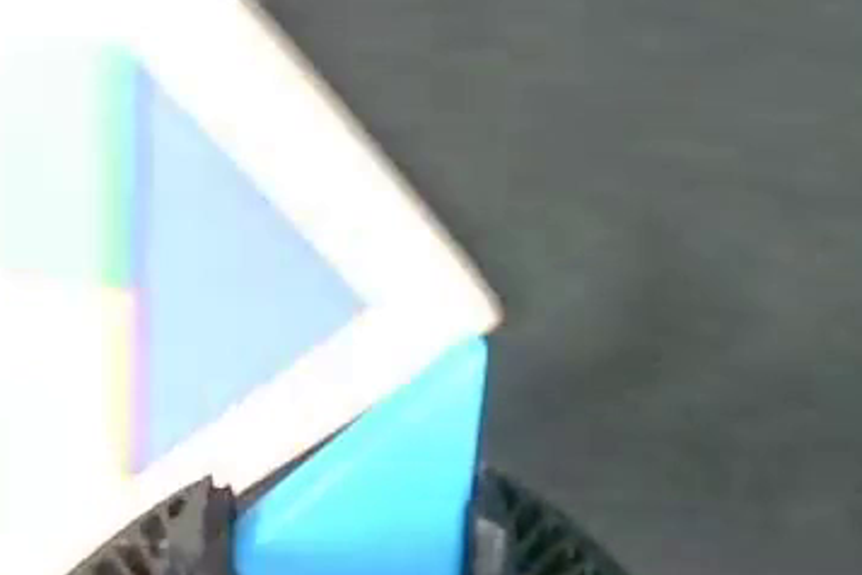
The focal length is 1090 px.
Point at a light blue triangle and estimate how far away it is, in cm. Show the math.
Position in the image: (237, 293)
Edges: (136, 271), (334, 271)
Apparent size = 334 - 136 = 198 px
True size ≈ 2.9 cm
Distance = focal length × true size / apparent size = 1090 × 2.9 / 198 = 16.0 cm
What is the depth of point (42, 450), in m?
0.173
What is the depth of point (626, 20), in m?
0.147
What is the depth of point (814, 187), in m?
0.158
